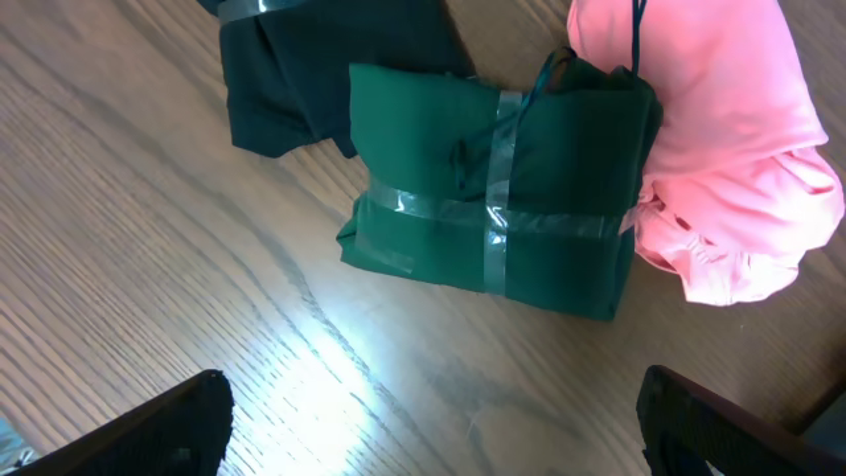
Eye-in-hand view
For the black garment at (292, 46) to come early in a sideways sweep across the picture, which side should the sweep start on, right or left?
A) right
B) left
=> B
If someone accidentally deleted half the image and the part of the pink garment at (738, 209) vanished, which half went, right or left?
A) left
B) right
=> B
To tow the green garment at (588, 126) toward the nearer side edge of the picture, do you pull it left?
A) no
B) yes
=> A
